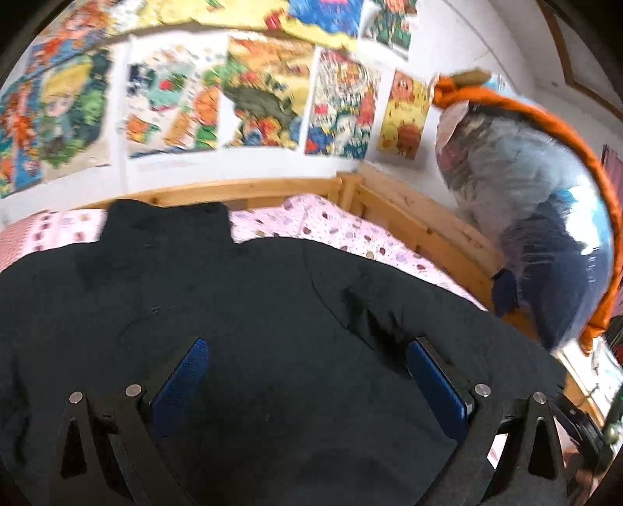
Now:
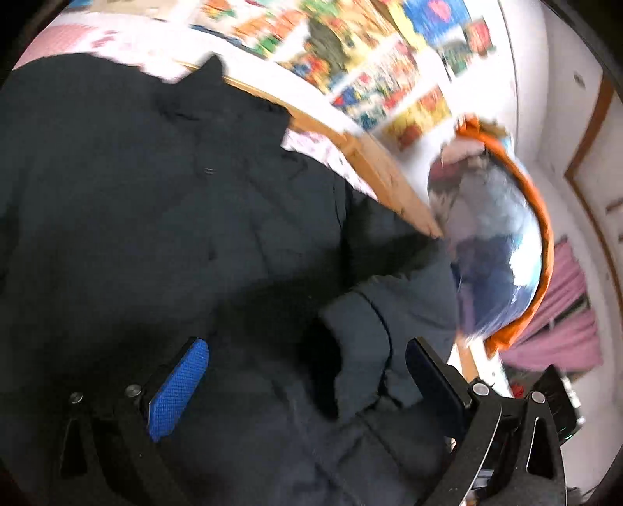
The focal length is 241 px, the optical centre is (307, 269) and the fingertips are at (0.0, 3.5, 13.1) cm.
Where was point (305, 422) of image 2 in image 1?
out of view
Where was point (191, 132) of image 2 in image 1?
[131, 279]
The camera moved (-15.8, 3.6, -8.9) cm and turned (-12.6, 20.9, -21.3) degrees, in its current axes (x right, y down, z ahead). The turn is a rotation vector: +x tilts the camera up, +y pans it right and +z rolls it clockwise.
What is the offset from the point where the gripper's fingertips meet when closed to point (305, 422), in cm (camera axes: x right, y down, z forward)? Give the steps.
Same point in image 1: out of view, so can't triangulate
Depth ~ 14.1 cm
Right of the camera ~ -0.1 cm
Down from the camera ~ 10.5 cm
From the fingertips = (right, down, depth) - fingertips = (-0.1, 10.5, 14.1) - (0.0, 3.5, 13.1) = (-0.1, 7.0, 1.0) cm
Between the fingers? no
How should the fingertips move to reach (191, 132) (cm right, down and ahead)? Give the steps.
Same point in image 1: (131, 279)
Lens distortion: too large to triangulate
Depth ~ 22.3 cm
Right of the camera ~ -13.6 cm
Down from the camera ~ -16.0 cm
From the fingertips = (right, down, depth) - fingertips = (-13.6, -16.0, 22.3) - (0.0, 3.5, 13.1) = (-13.6, -19.5, 9.2) cm
Between the fingers? no
